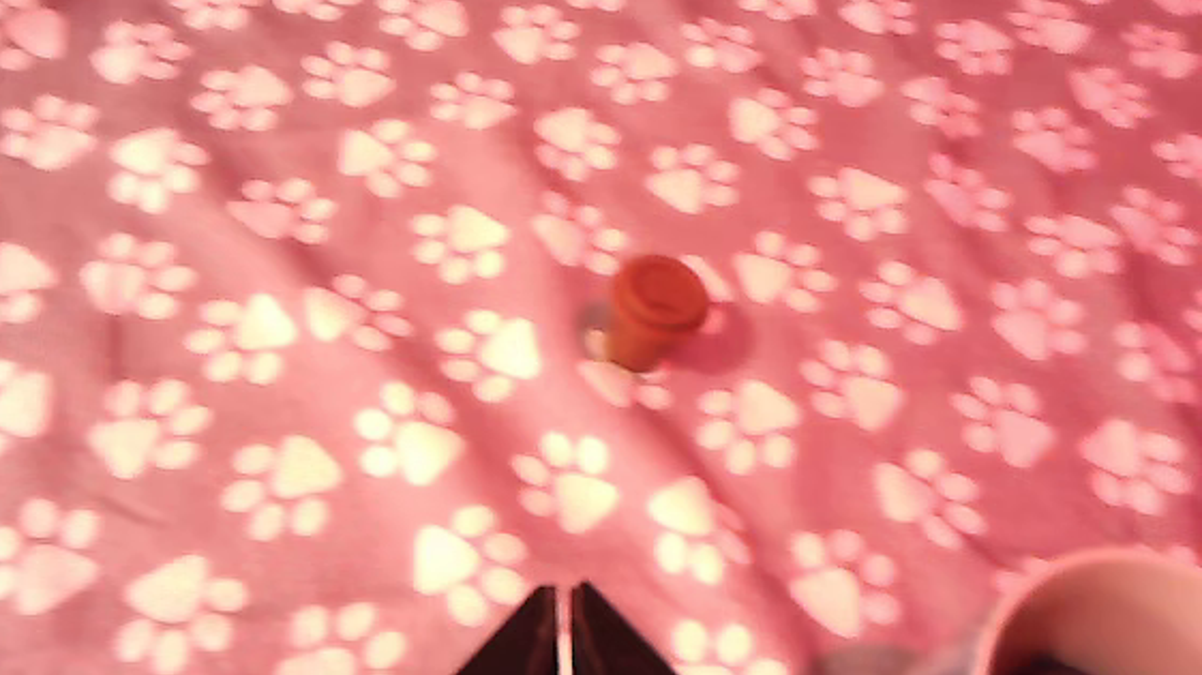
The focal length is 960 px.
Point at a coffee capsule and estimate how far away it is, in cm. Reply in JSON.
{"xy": [656, 307], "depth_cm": 28.2}
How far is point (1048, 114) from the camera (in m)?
0.382
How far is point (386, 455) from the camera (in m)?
0.285
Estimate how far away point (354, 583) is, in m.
0.267
